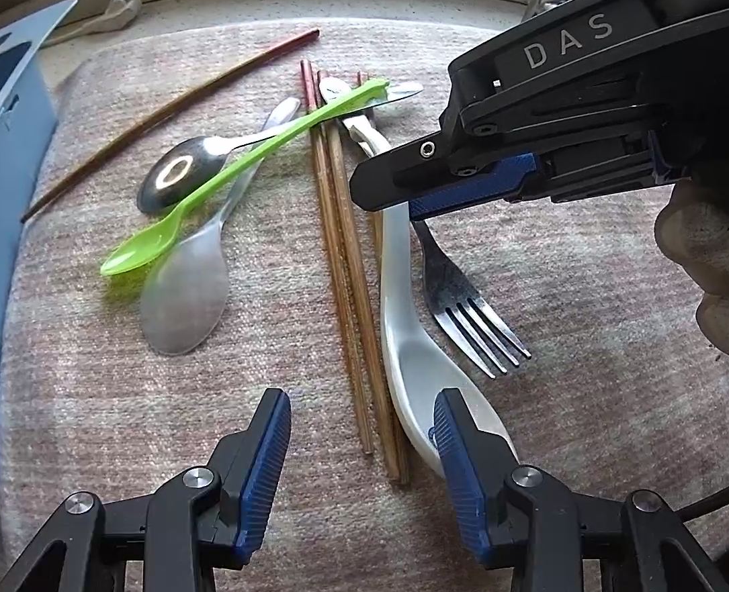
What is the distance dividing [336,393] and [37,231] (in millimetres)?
169

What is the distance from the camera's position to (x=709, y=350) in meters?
0.172

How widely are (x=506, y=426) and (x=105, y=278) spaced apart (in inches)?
7.01

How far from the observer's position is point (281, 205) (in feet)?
0.593

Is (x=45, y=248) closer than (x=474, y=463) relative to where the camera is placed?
No

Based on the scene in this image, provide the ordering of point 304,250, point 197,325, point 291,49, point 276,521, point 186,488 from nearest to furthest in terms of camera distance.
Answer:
point 186,488 → point 276,521 → point 197,325 → point 304,250 → point 291,49

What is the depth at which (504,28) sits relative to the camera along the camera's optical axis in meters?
0.351

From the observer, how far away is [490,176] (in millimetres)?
128

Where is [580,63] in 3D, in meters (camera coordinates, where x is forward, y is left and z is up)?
(0.066, -0.044, 0.047)

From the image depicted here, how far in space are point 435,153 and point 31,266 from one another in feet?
0.614

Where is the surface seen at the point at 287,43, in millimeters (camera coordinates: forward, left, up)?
(227, 49, 161)

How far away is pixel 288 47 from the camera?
0.753 feet

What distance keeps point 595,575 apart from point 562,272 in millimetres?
141

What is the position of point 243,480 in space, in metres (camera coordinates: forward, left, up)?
(0.078, 0.025, -0.039)

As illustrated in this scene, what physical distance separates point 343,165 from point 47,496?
19.6cm

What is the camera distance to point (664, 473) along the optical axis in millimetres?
144

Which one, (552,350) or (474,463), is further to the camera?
(552,350)

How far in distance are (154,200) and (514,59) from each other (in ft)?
0.527

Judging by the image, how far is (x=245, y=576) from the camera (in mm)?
116

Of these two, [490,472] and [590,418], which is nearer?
[490,472]

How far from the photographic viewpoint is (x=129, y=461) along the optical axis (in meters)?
0.126

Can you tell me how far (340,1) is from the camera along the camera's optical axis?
1.093 ft

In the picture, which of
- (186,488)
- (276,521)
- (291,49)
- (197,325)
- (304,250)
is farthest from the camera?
(291,49)
